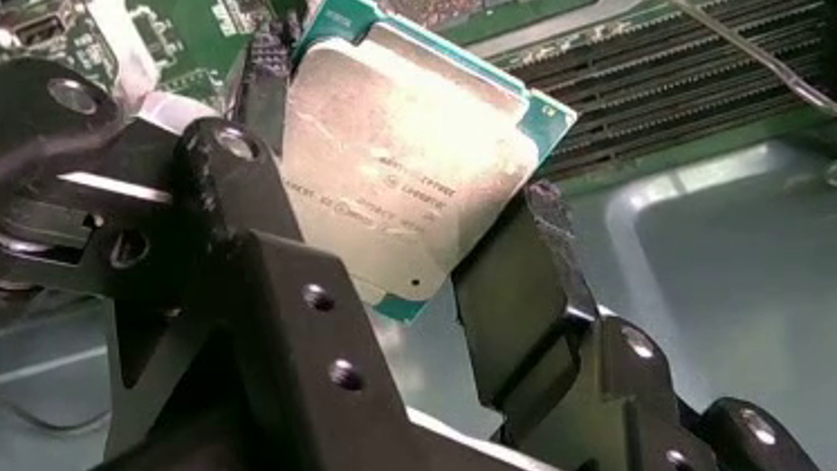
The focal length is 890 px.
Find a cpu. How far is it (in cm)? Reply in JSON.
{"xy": [407, 149], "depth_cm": 14.4}
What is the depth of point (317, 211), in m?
0.149
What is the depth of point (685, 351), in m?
0.213
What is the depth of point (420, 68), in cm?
14.1
